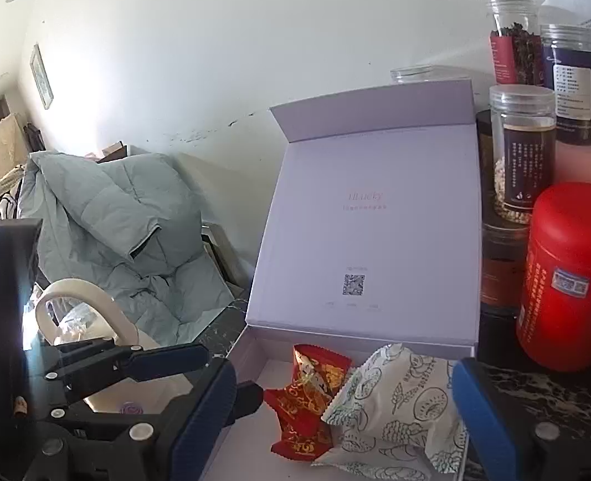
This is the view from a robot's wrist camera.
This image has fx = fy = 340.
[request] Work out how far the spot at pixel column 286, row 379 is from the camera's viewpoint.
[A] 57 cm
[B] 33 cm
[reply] B
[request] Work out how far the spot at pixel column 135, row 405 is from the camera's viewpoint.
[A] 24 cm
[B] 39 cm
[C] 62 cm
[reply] A
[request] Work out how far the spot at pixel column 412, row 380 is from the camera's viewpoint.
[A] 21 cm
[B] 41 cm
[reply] A
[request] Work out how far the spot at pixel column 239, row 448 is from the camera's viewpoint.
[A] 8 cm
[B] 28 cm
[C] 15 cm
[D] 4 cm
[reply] B
